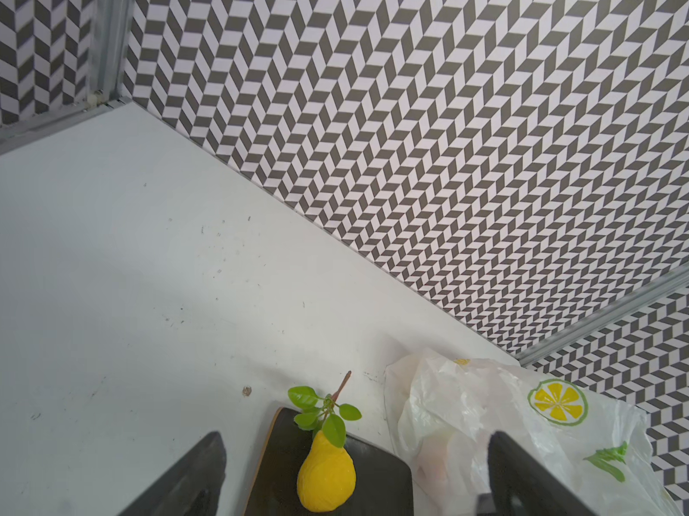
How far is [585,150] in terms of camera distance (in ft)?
1.79

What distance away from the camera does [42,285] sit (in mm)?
271

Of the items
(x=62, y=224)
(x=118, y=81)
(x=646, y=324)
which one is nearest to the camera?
(x=62, y=224)

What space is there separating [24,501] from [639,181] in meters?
0.93

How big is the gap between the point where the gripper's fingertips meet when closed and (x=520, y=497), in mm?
49

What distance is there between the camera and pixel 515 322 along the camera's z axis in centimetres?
79.7

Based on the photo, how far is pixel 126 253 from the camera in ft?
1.10

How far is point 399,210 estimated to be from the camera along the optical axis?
619mm

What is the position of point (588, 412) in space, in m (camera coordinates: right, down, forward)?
(0.294, 0.174, 0.334)

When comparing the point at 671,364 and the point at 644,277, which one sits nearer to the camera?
the point at 671,364

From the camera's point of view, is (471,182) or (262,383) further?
(471,182)

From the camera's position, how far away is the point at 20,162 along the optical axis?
0.33m

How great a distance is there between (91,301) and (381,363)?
0.40 m

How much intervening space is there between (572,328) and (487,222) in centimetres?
45.5

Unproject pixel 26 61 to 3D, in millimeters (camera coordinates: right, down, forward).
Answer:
(-374, -215, 362)

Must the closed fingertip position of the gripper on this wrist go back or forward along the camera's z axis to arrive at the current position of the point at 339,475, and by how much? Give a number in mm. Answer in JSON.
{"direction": "forward", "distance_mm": 178}

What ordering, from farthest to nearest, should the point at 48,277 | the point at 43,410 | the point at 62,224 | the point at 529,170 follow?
the point at 529,170 → the point at 62,224 → the point at 48,277 → the point at 43,410

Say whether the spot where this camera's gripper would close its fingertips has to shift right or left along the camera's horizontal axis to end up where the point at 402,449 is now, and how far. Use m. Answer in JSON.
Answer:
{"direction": "right", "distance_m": 0.080}

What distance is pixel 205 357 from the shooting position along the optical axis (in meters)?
0.32

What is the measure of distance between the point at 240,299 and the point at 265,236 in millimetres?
133

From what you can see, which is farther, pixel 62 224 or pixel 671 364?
pixel 671 364

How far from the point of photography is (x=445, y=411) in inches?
13.67

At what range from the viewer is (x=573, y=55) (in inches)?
18.36

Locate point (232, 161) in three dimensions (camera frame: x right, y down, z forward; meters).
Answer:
(-0.210, -0.169, 0.564)

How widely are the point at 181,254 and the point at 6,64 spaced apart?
25.9cm

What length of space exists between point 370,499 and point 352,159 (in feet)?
1.63

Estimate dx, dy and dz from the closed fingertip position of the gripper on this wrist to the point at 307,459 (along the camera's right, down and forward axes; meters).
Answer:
(-0.037, 0.135, 0.191)
